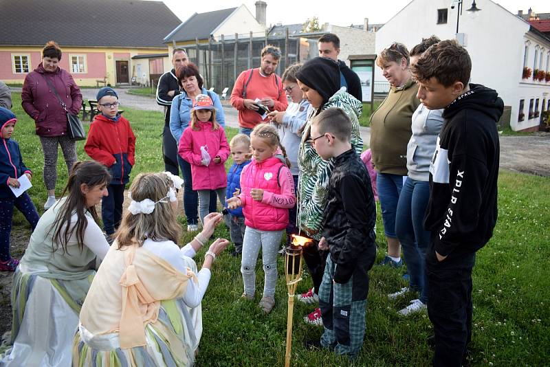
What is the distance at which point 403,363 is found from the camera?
311cm

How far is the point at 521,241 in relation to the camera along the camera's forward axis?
548 cm

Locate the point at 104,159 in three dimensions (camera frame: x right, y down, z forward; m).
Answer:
(-2.13, -0.30, 5.31)

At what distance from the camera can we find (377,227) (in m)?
6.15

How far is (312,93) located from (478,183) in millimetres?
1612

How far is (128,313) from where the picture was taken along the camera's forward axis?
2498 mm

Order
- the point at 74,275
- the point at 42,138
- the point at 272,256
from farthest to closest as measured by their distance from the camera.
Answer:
the point at 42,138 → the point at 272,256 → the point at 74,275

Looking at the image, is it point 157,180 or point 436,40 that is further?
point 436,40

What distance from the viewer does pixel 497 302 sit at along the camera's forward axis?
392 centimetres

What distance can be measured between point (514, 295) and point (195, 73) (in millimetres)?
4602

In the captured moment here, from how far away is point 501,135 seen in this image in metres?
19.7

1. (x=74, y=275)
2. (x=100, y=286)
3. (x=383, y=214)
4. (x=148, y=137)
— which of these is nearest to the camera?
(x=100, y=286)

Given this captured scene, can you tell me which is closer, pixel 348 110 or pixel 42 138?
pixel 348 110

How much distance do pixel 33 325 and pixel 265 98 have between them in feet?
12.7

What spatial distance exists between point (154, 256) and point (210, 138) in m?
3.05

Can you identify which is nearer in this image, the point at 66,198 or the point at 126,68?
the point at 66,198

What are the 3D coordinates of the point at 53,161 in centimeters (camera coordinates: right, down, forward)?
(-351, -34, 677)

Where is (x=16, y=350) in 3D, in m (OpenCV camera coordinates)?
(-1.83, 1.18, 3.01)

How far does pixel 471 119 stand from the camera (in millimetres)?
2395

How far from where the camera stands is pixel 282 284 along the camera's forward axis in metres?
4.23

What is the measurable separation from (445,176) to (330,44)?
3.39m

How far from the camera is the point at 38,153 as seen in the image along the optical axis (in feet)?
34.6

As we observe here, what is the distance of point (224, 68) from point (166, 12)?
31811 millimetres
